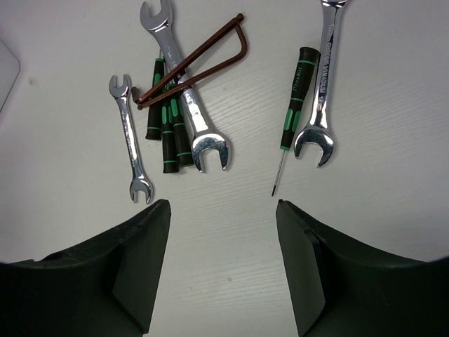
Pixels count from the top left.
If this photo were mirrored left-to-right, would the lone screwdriver at pixel [295, 97] then appear to the left of the small wrench at pixel [131, 140]?
(A) no
(B) yes
Answer:
B
If the arm on the image's left takes whichever of the two is further left, which does it take, the larger wrench at pixel [185, 93] or the lone screwdriver at pixel [295, 97]?
(A) the larger wrench
(B) the lone screwdriver
Answer:
A
If the gripper swept sideways toward the larger wrench at pixel [185, 93], which of its sides, right or left, would the gripper reach first, as seen from the camera?
(A) left
(B) right
Answer:
B
